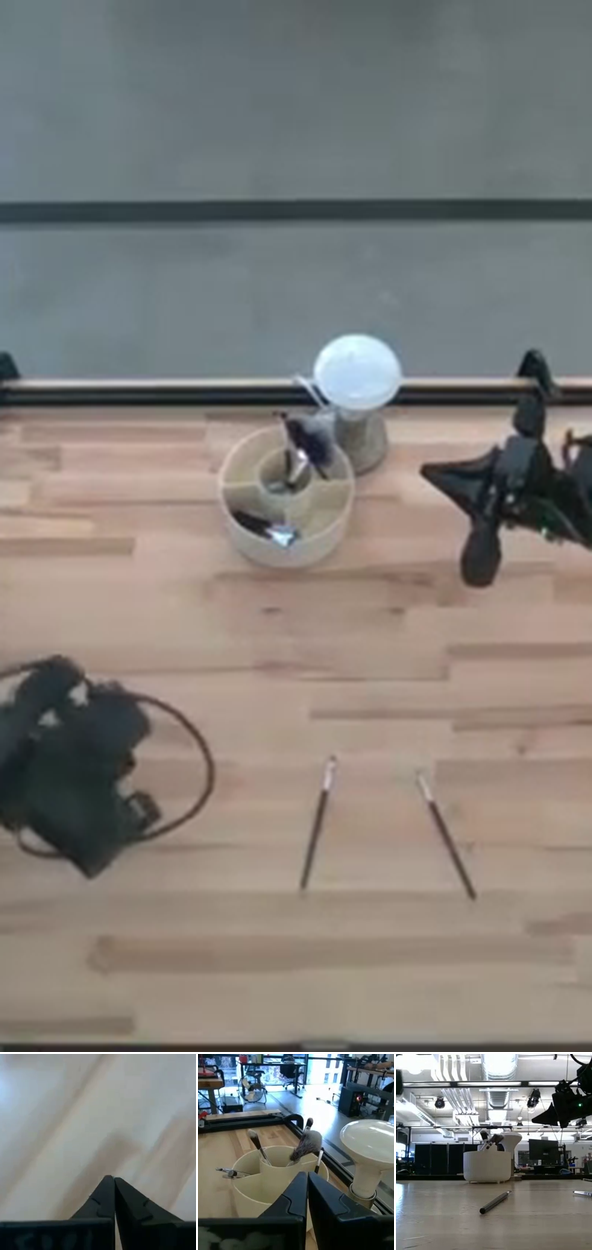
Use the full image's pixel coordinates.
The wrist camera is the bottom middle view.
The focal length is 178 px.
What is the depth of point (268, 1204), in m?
0.213
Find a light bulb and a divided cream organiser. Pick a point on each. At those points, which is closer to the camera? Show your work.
Light bulb: pixel (381, 1147), depth ~ 19.2 cm
Divided cream organiser: pixel (263, 1183), depth ~ 25.6 cm
Depths: 19.2 < 25.6
Answer: light bulb
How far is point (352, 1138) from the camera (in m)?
0.211
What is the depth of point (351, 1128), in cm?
22.5
